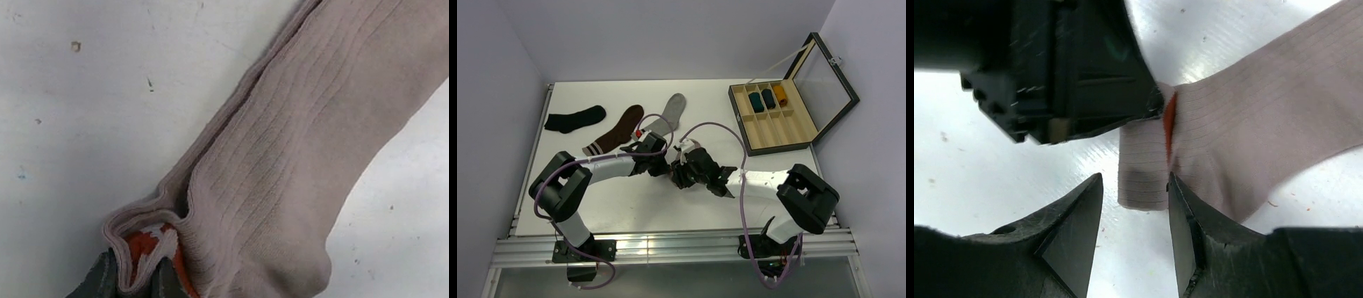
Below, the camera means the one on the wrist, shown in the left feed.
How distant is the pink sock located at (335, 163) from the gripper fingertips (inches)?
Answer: The pink sock located at (335, 163) is 3.8 inches away.
